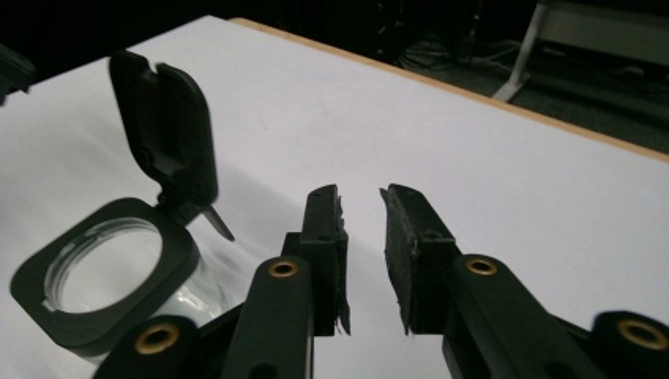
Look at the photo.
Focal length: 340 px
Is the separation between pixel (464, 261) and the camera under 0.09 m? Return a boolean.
true

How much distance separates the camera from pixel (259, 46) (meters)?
0.524 m

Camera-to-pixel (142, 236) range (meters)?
0.207 m

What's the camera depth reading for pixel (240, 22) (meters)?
0.591 m

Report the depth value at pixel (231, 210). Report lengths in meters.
0.303 m

